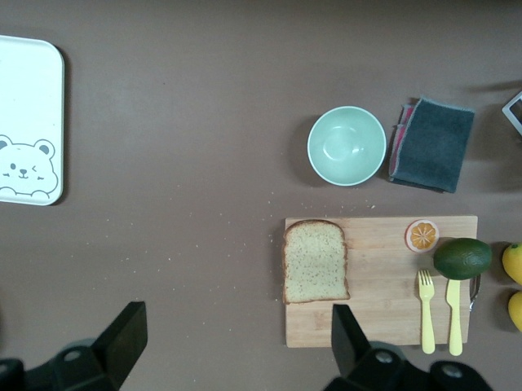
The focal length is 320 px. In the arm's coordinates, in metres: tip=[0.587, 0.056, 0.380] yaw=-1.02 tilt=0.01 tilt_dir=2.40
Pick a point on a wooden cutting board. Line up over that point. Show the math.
Wooden cutting board: pixel (383, 266)
Where the gripper would land: (256, 205)
Offset right in the picture ≈ 0.220 m
Offset up in the picture ≈ -0.108 m
Picture right, in the arm's axes = (cos(yaw), sin(yaw)) = (cos(-1.02), sin(-1.02)) = (0.523, -0.852)
Picture up, in the arm's axes = (-sin(yaw), cos(yaw)) = (0.852, 0.523)
Move = offset right * picture right + offset up * picture up = 0.220 * (0.523, -0.852) + (-0.108) * (0.852, 0.523) = (0.023, -0.244) m
New position = tip + move = (0.587, 0.056) + (0.023, -0.244) = (0.610, -0.188) m
Distance to move = sqrt(0.023^2 + (-0.244)^2) = 0.245 m
Lined up already (within 0.02 m)? 0.245 >= 0.02, so no
